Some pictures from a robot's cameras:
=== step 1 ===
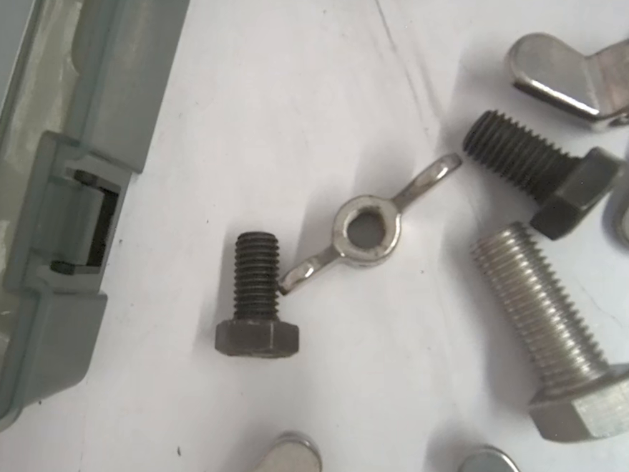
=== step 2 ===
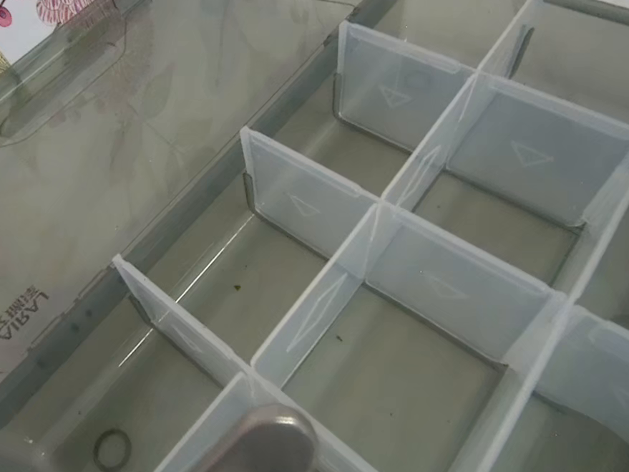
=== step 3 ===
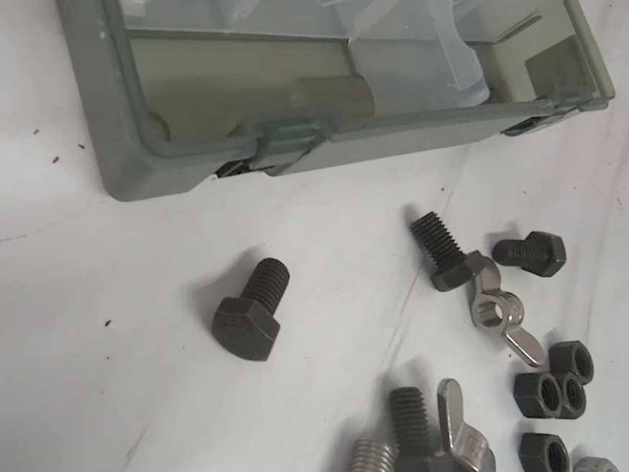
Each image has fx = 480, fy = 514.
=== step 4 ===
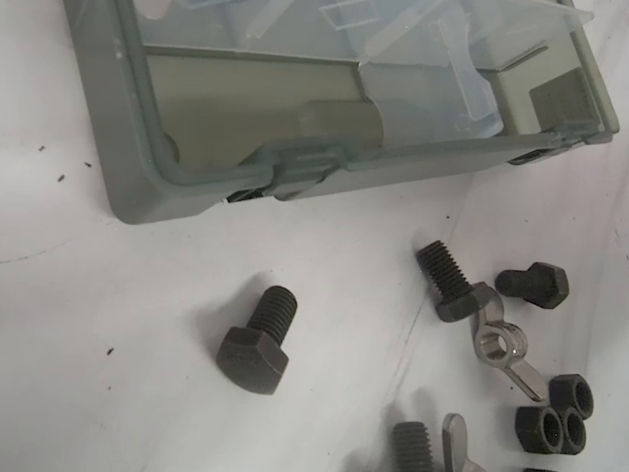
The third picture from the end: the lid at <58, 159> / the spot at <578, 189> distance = 26.1 cm
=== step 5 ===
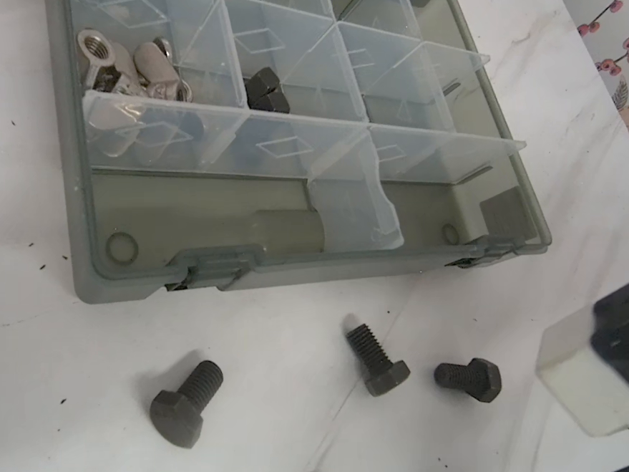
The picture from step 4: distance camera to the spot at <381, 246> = 23.6 cm
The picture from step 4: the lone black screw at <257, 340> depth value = 15.3 cm
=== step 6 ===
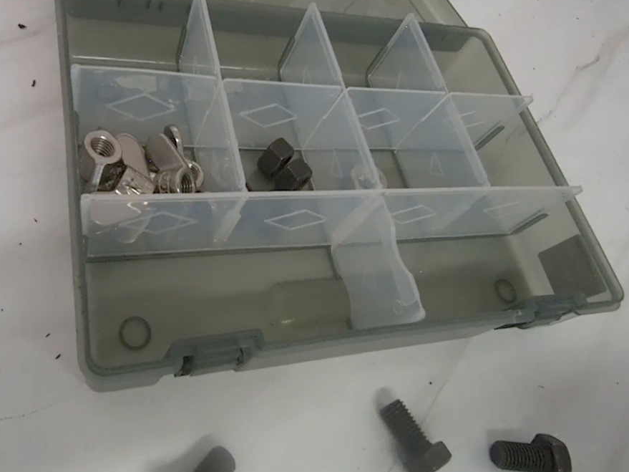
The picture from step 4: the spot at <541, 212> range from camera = 34.6 cm
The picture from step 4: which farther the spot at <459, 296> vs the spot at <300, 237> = The spot at <459, 296>
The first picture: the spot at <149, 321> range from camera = 15.4 cm
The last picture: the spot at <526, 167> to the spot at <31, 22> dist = 33.2 cm
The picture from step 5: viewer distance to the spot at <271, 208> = 27.8 cm
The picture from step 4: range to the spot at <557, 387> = 29.3 cm
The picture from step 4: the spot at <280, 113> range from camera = 21.2 cm
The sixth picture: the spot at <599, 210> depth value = 43.1 cm
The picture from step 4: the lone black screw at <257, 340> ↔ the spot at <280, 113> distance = 10.0 cm
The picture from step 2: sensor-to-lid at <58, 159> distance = 26.3 cm
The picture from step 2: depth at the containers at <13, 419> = 15.7 cm
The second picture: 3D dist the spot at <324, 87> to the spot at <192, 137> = 7.9 cm
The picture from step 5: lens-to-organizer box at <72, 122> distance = 17.5 cm
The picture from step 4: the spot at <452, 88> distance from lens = 21.9 cm
